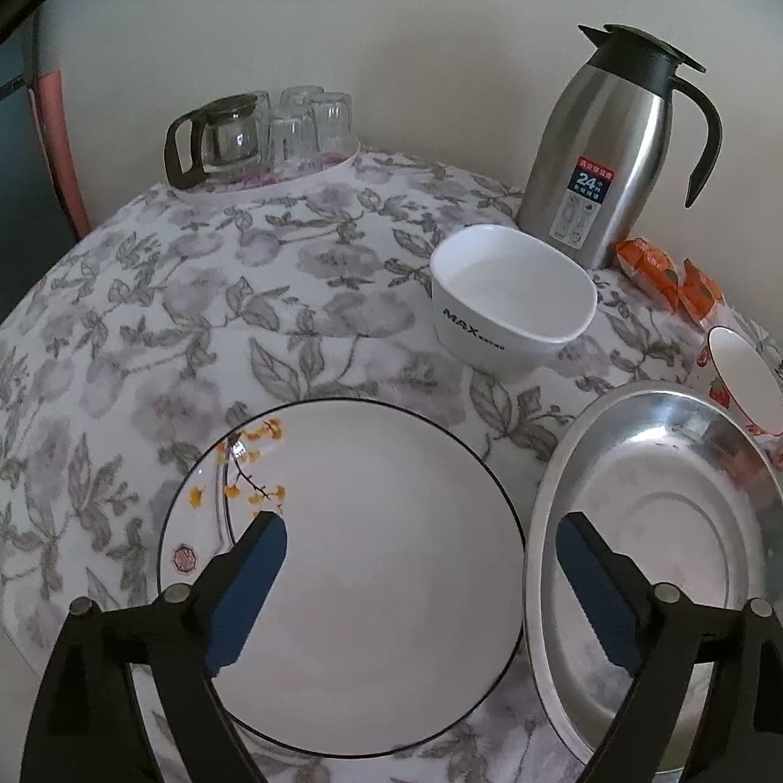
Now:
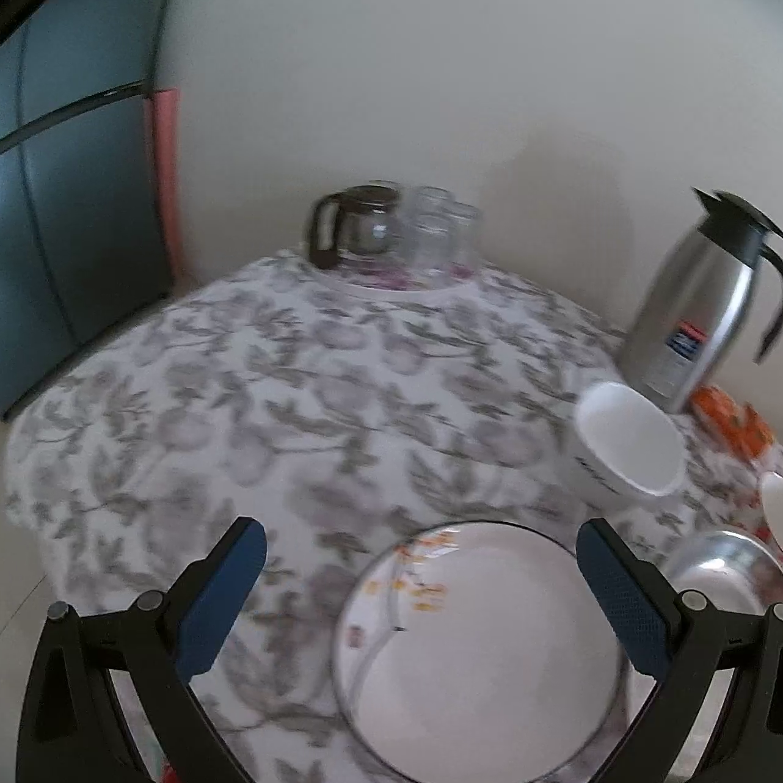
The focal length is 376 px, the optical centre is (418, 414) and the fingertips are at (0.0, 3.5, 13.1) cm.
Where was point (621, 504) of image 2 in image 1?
[518, 365]
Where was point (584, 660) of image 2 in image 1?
[475, 554]
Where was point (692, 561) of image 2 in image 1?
[625, 428]
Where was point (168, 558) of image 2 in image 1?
[42, 510]
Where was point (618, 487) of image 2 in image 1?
[501, 339]
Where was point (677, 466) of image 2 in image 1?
[588, 312]
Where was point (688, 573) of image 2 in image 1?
[620, 446]
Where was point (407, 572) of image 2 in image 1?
[243, 475]
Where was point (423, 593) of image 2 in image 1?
[263, 499]
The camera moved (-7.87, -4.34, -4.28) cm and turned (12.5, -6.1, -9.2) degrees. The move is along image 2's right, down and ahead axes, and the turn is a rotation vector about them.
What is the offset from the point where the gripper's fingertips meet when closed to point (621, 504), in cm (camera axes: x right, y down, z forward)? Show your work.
Match in image 1: (518, 365)
Lens distortion: too large to triangulate
Depth: about 26.8 cm
Right of the camera: about 16.5 cm
Down from the camera: about 7.3 cm
Offset = (right, down, depth) - fingertips = (16.5, 7.3, 26.8) - (0.0, 3.5, 13.1) = (16.5, 3.8, 13.7) cm
Would the fingertips close on that exact spot? no
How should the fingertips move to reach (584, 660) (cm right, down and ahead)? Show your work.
Match in image 1: (475, 554)
Lens distortion: too large to triangulate
Depth: about 19.5 cm
Right of the camera: about 11.2 cm
Down from the camera: about 16.6 cm
Offset = (right, down, depth) - fingertips = (11.2, 16.6, 19.5) - (0.0, 3.5, 13.1) = (11.2, 13.1, 6.4) cm
Would the fingertips close on that exact spot? no
